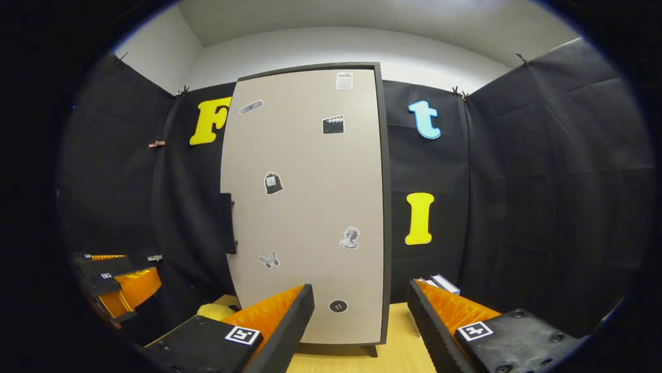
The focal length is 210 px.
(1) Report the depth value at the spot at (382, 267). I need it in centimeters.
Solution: about 37.5 centimeters
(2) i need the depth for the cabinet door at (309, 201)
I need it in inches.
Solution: about 15.3 inches
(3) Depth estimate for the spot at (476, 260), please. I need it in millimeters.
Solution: about 853 millimeters
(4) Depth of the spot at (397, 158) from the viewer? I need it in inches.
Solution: about 39.7 inches
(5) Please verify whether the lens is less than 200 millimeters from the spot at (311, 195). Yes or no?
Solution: no
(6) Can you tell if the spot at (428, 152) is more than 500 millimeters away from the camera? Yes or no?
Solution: yes
